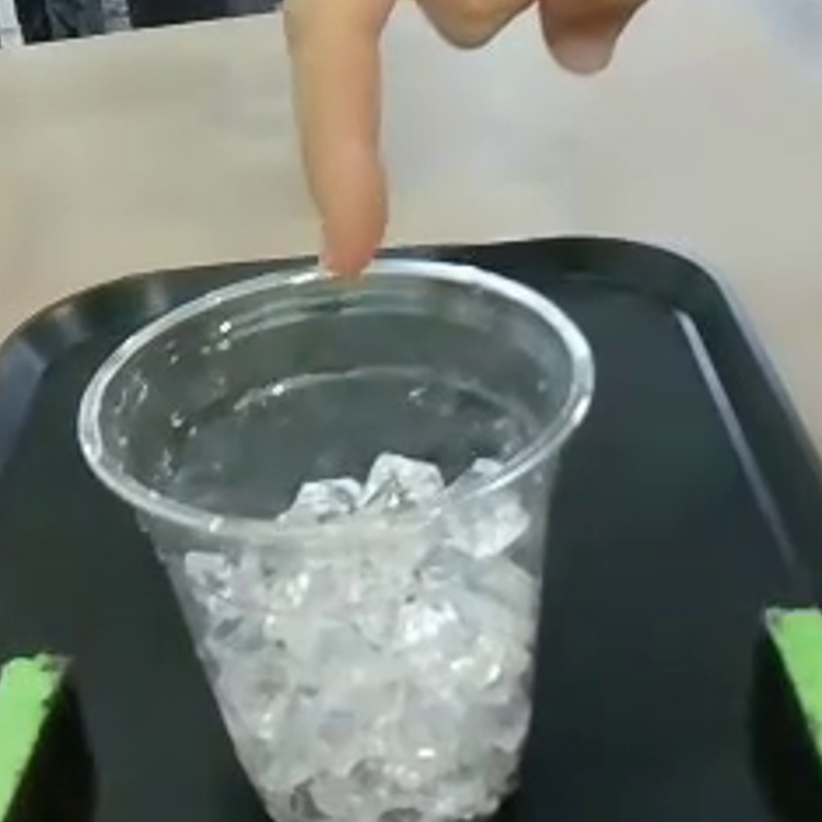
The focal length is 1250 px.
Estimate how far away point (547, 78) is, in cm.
69.5
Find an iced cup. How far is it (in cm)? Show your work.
Position in the image: (330, 449)
Edges: (259, 798), (360, 279)
Apparent span = √((360 - 259)² + (798 - 279)²) = 529 px
Actual span ≈ 11.0 cm
Distance from the camera = focal length × actual span / apparent span = 1250 × 11.0 / 529 = 26.0 cm
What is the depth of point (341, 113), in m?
0.240
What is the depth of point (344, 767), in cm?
22.3
